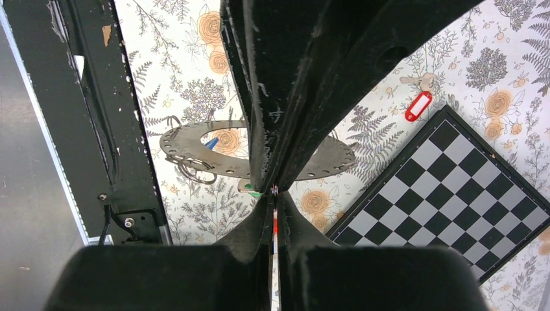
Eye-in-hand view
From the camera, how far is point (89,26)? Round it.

34 centimetres

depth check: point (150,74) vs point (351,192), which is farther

Point (351,192)

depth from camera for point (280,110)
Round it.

9 centimetres

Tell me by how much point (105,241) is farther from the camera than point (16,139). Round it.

6 centimetres

